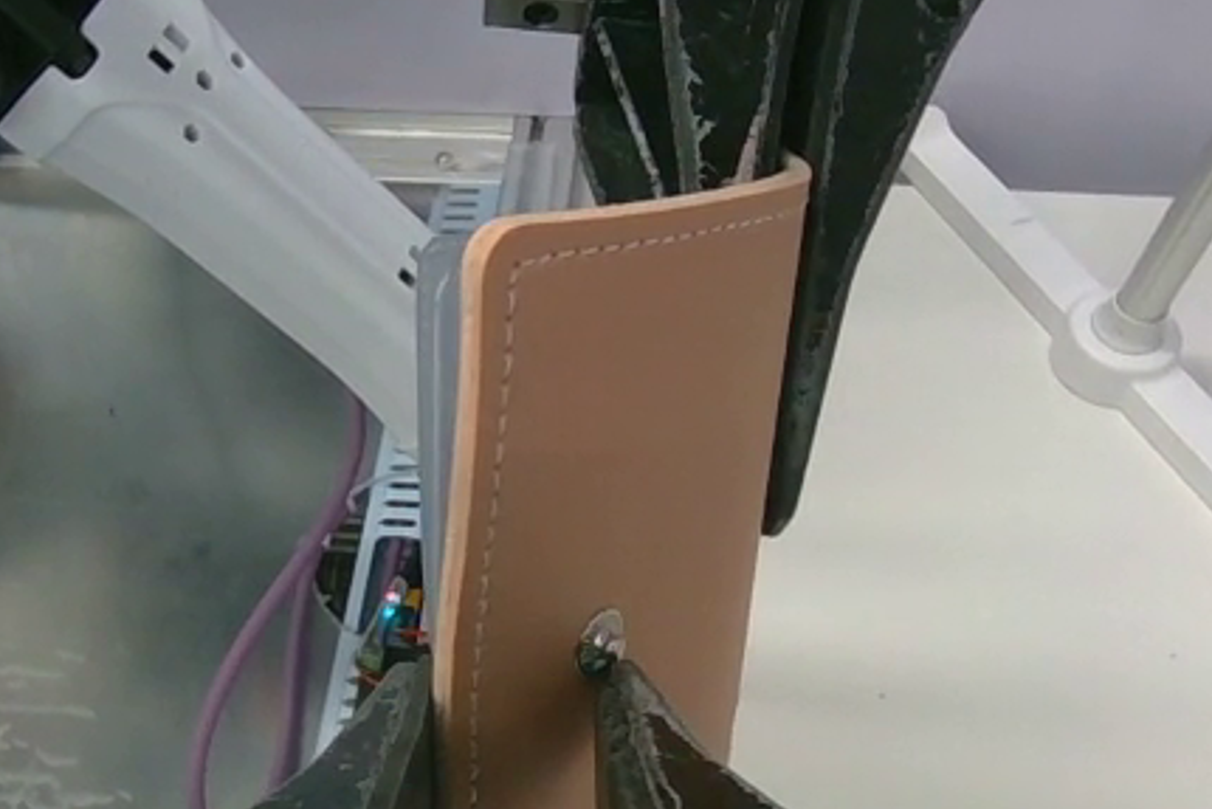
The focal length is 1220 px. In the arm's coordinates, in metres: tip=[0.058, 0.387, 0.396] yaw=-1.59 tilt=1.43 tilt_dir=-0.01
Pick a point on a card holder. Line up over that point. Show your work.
Card holder: pixel (621, 300)
Going straight down, the gripper lands at: (516, 682)
Gap right in the image: about 0.013 m
Gap up in the image: about 0.025 m
Image right, in the arm's axes = (cos(yaw), sin(yaw)) = (cos(-1.59), sin(-1.59)) = (-0.019, -1.000)
Image up, in the arm's axes = (-sin(yaw), cos(yaw)) = (1.000, -0.019)
Move = gap right * image right + gap up * image up = 0.013 * (-0.019, -1.000) + 0.025 * (1.000, -0.019) = (0.025, -0.013) m
New position = tip + move = (0.058, 0.387) + (0.025, -0.013) = (0.083, 0.374) m
Distance to move = sqrt(0.025^2 + (-0.013)^2) = 0.028 m
Lined up before the move (within 0.02 m)? 0.028 >= 0.02, so no
